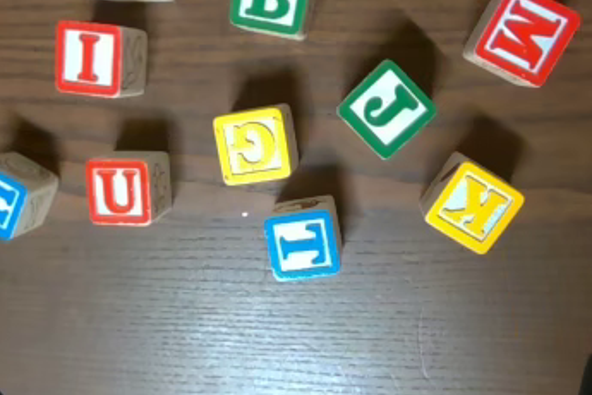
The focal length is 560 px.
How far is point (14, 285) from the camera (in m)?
0.312
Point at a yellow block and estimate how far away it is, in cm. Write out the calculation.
Pixel: (477, 205)
Edge pixels: (454, 239), (495, 177)
Size in pixels = √((495 - 454)² + (239 - 177)²) = 74 px
Physical size ≈ 3.0 cm
Distance from the camera = focal length · physical size / size in pixels = 560 · 3.0 / 74 = 22.7 cm
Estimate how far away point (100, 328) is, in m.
0.309
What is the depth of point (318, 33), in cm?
25.3
